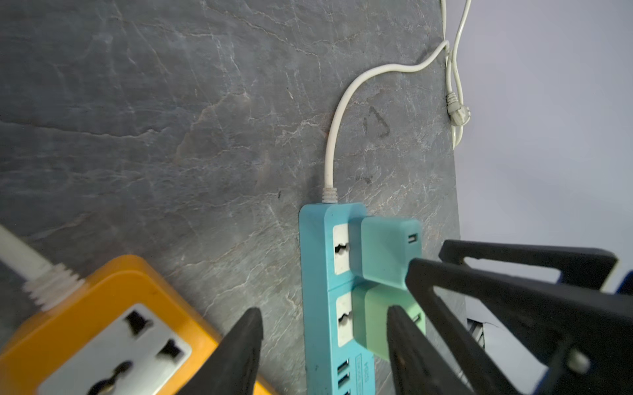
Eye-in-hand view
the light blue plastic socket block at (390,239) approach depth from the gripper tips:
54 mm
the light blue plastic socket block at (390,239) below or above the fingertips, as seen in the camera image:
above
